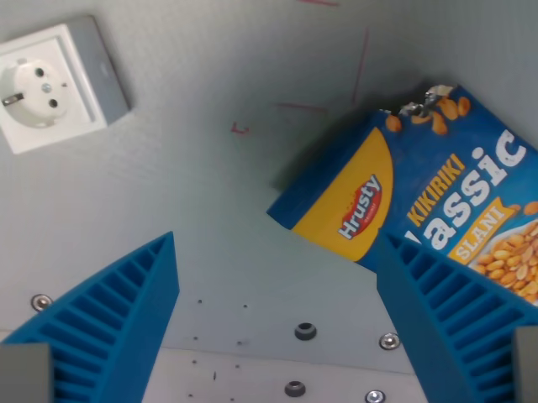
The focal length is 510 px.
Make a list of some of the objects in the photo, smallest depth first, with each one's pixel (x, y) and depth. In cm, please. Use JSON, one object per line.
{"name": "white power socket", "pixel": [60, 82], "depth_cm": 29.7}
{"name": "blue peanut bag", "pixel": [444, 175], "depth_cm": 32.5}

